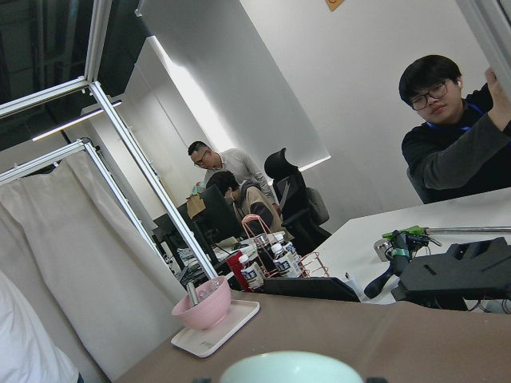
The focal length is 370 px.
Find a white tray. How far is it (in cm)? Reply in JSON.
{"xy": [200, 342], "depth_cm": 105.6}
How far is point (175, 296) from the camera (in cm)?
182.2
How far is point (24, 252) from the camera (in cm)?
162.7
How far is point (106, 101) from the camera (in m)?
1.317
